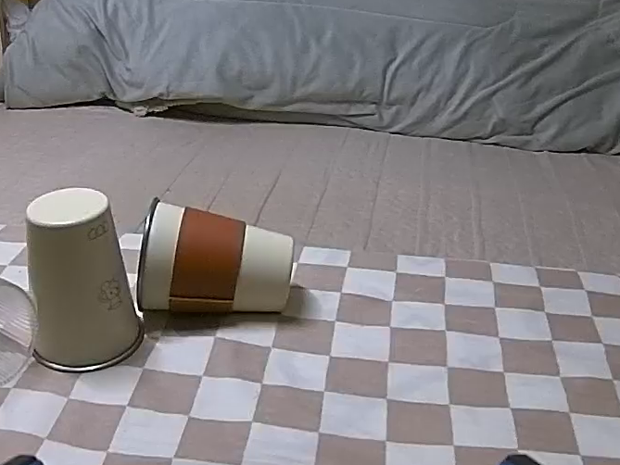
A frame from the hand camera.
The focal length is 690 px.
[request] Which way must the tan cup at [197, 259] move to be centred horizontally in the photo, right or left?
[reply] right
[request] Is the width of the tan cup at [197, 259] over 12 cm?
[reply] no
